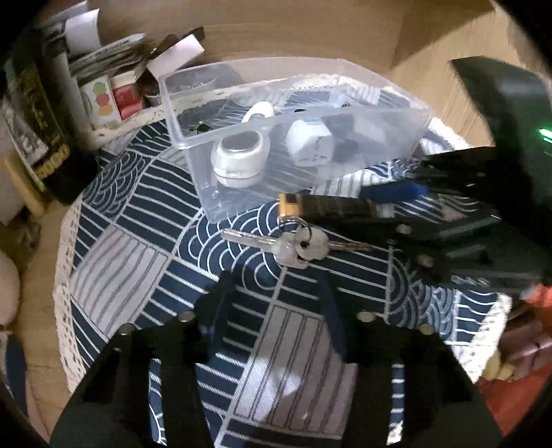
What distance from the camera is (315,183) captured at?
170 millimetres

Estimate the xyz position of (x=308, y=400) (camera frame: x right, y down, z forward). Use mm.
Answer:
(18, 97, 84)

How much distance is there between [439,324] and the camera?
0.109m

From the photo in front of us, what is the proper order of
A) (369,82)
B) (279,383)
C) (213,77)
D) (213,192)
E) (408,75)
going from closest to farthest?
1. (279,383)
2. (213,192)
3. (213,77)
4. (369,82)
5. (408,75)

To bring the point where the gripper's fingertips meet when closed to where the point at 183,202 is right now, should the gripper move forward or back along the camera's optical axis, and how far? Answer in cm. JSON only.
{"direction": "forward", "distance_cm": 2.0}

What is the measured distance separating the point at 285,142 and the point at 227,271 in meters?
0.080

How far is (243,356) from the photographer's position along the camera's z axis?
0.098 meters

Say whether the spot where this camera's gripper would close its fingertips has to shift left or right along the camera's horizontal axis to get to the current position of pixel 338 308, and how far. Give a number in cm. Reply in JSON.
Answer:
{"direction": "right", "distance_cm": 2.7}

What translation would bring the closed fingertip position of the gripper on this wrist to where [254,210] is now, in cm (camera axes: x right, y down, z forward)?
(-1.5, -4.4, 2.2)

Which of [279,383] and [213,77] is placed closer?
[279,383]

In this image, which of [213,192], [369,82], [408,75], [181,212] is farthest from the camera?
[408,75]

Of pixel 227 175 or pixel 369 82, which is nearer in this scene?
pixel 227 175

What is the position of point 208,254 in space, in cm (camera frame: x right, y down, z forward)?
(-4.4, 2.1, 13.1)

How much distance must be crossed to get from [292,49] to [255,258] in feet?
1.192

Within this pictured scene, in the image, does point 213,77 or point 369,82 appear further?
point 369,82

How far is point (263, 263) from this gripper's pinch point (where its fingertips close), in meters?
0.012

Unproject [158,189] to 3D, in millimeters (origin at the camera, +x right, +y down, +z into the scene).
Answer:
(-97, -28, 155)

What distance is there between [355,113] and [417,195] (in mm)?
76

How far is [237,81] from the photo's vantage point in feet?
0.688

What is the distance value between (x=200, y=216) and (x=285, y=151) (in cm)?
7.5

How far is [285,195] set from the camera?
5.76 inches

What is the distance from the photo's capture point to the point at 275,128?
10.1cm

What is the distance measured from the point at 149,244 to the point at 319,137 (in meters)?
0.136

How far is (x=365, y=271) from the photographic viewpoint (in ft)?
0.440

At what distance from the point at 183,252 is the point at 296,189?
0.095m

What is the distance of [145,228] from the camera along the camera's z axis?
13.6 cm

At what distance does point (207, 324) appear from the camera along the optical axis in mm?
73
